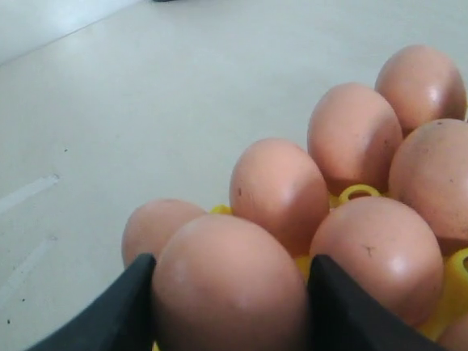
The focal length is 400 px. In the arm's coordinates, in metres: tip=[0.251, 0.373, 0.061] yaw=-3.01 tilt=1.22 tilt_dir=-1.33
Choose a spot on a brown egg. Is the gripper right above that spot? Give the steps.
Brown egg: pixel (230, 302)
Going straight down, the gripper lands at: (234, 283)
Error right in the image ≈ 0.005 m
Error up in the image ≈ -0.021 m
Image right, in the arm's axes = (cos(yaw), sin(yaw)) = (cos(-3.01), sin(-3.01)) = (-0.991, -0.131)
Image up, in the arm's axes = (-sin(yaw), cos(yaw)) = (0.131, -0.991)
Move = error right * image right + error up * image up = 0.005 * (-0.991, -0.131) + (-0.021) * (0.131, -0.991) = (-0.008, 0.020) m
New position = tip + move = (0.251, 0.373) + (-0.008, 0.020) = (0.243, 0.393) m
Distance to move = sqrt((-0.008)^2 + 0.020^2) = 0.022 m
Lined up (within 0.02 m)? 0.022 >= 0.02, so no
